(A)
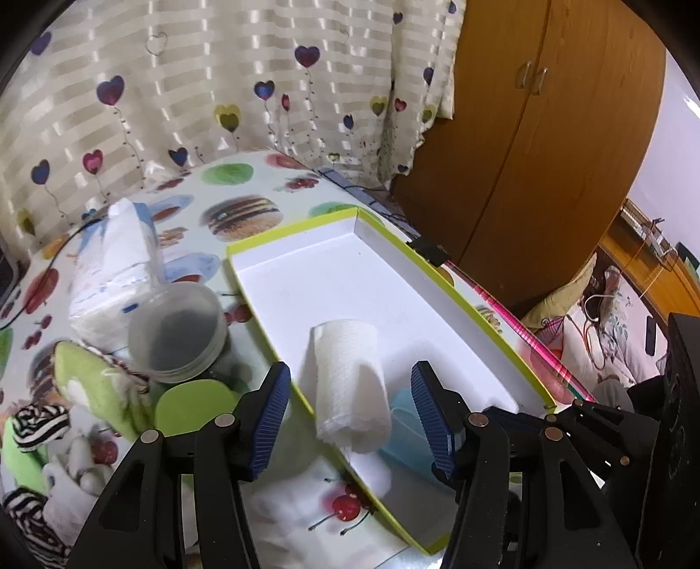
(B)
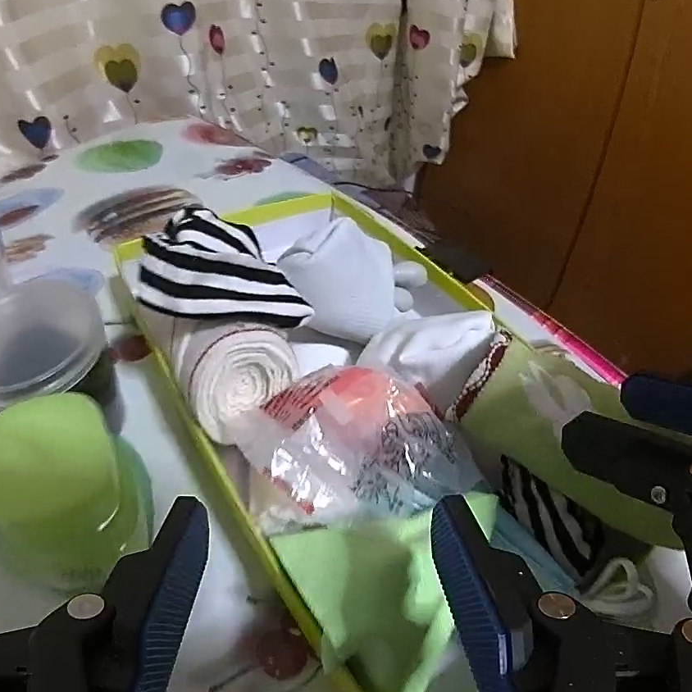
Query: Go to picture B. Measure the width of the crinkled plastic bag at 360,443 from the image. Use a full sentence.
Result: A grasp on the crinkled plastic bag at 360,443 requires a jaw opening of about 6.4 cm.
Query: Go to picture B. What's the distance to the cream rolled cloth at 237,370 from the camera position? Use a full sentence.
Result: From the lens, the cream rolled cloth at 237,370 is about 18.0 cm away.
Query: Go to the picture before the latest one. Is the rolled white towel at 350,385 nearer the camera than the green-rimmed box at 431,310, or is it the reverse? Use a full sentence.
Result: Between the rolled white towel at 350,385 and the green-rimmed box at 431,310, the one closer to the camera is the rolled white towel.
